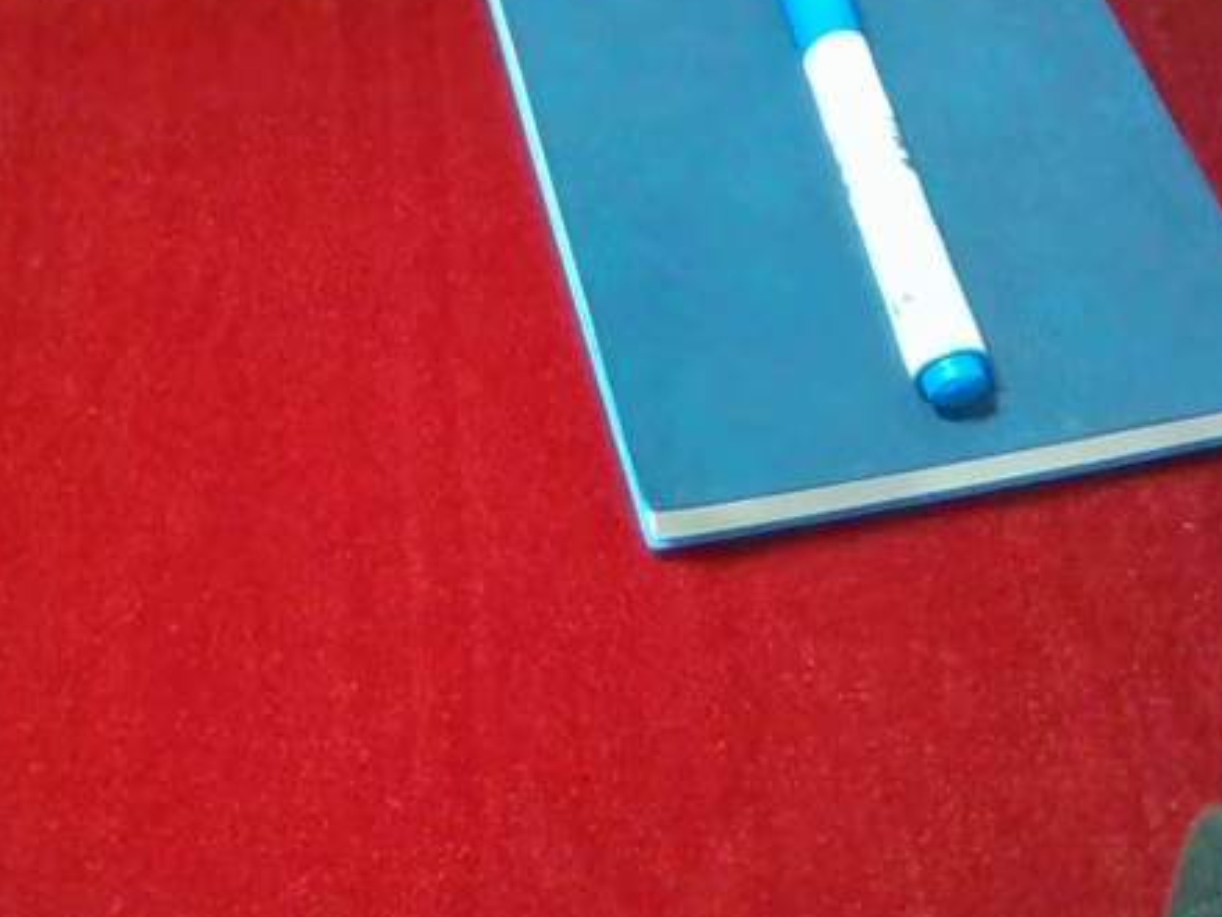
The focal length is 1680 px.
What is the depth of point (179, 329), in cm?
42.6
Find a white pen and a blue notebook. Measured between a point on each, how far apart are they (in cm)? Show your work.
White pen: pixel (879, 165), depth ≈ 39.9 cm
Blue notebook: pixel (1067, 207), depth ≈ 40.8 cm
Gap in the image plane ≈ 4.8 cm
Depth gap = 40.8 - 39.9 = 0.9 cm
Straight-line distance = √(gap in the image plane² + depth gap²) = √(4.8² + 0.9²) = 4.9 cm
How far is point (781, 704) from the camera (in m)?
0.366
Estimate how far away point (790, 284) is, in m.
0.402
